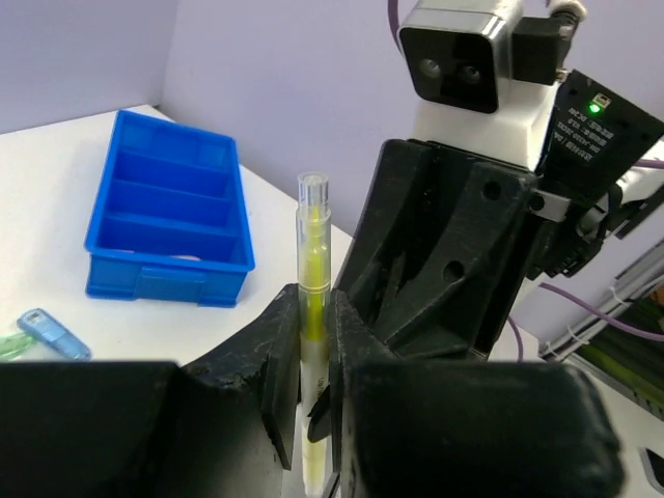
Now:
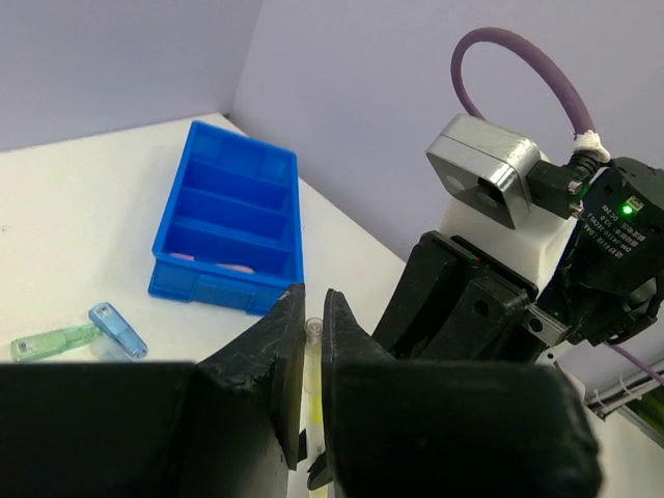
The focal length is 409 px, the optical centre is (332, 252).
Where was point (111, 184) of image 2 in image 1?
[31, 183]
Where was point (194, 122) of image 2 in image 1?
[121, 112]
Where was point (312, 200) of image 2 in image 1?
[256, 186]
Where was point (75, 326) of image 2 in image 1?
[3, 337]
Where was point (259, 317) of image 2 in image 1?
[213, 308]
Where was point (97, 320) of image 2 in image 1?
[28, 328]
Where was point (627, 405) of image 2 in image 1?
[575, 351]
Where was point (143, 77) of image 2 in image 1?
[55, 65]
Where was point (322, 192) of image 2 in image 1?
[265, 177]
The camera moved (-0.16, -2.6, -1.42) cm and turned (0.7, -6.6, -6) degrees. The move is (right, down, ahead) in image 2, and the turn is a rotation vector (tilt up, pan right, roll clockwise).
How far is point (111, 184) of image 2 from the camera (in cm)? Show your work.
Match in image 1: (31, 183)
Lens distortion: small
Corrected for the turn = (31, 183) rotated by (-0.7, 6.6, 6) degrees = (106, 166)
Parallax in y = 166 - 184 = -18 px
Pixels from centre = 166 - 252 = -86 px
Depth = (focal length · move down - pixels from centre · move ahead) / parallax = (409 · (-2.6) - (-86) · (-1.42)) / (-18) = (-1063.4 - 122.12) / (-18) = -1185.52 / (-18) = 65.9 cm
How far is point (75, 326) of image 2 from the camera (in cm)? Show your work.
Match in image 1: (3, 337)
Lens distortion: small
Corrected for the turn = (3, 337) rotated by (-0.7, 6.6, 6) degrees = (67, 305)
Parallax in y = 305 - 326 = -21 px
Pixels from centre = 305 - 252 = 53 px
Depth = (focal length · move down - pixels from centre · move ahead) / parallax = (409 · (-2.6) - 53 · (-1.42)) / (-21) = (-1063.4 - (-75.26)) / (-21) = -988.14 / (-21) = 47.1 cm
